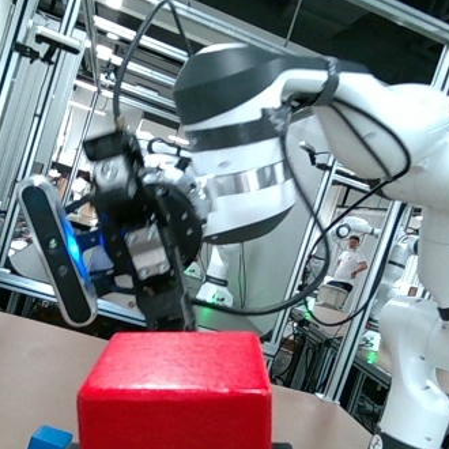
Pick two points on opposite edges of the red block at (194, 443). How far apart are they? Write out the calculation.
True size: about 4.9 cm
Endpoints: (80, 443), (270, 443)
Apparent size = 270 - 80 = 190 px
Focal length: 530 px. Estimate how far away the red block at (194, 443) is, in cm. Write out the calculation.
Depth = focal length * true size / apparent size = 530 * 4.9 / 190 = 13.7 cm
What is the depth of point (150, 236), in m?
0.409
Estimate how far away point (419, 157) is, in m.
0.616
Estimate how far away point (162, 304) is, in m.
0.421
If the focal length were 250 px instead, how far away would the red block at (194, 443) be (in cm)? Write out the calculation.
Depth = focal length * true size / apparent size = 250 * 4.9 / 190 = 6.4 cm
